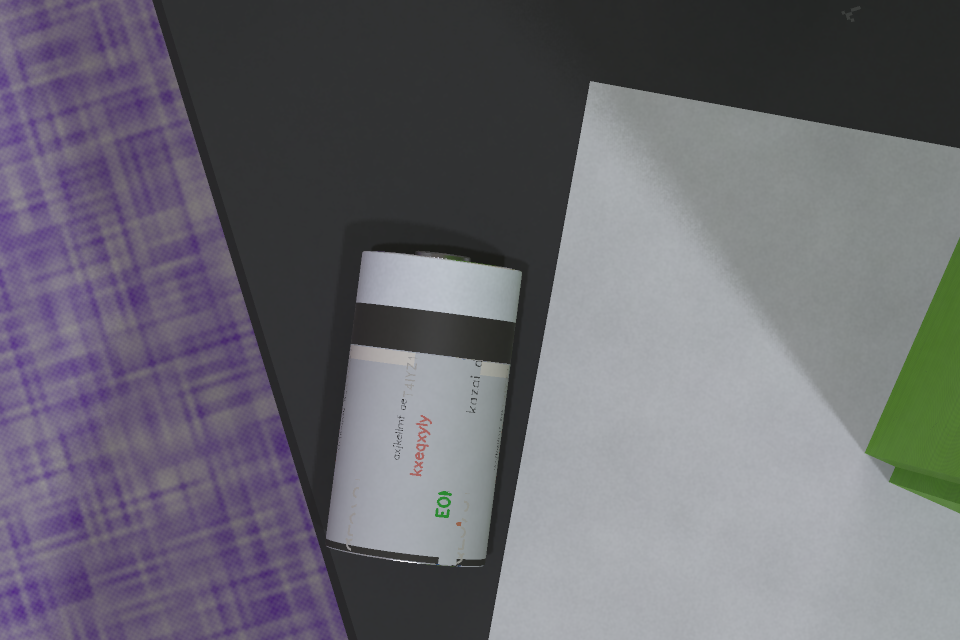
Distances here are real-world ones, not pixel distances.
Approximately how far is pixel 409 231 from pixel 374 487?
0.06 m

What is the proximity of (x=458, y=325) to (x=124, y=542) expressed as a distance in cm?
75.4

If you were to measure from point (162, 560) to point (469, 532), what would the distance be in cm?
74.2

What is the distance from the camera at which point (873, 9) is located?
593mm

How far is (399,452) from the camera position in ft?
1.83

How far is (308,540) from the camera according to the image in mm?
1290

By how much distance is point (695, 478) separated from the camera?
23.28 inches

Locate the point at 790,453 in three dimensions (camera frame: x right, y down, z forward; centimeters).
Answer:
(6.5, 2.8, 59.1)

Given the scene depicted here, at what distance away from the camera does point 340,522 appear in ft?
1.86

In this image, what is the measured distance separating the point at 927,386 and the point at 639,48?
9.9 centimetres

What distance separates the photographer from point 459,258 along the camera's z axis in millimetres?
571

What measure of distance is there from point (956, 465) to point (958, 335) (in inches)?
2.44

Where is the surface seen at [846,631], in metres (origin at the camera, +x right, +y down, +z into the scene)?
(0.077, 0.065, 0.591)

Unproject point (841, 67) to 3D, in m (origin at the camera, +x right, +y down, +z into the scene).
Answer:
(0.076, -0.053, 0.593)

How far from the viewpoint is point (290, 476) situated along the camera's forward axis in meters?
1.29

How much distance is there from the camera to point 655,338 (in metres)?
0.59

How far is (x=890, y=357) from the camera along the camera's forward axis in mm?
592
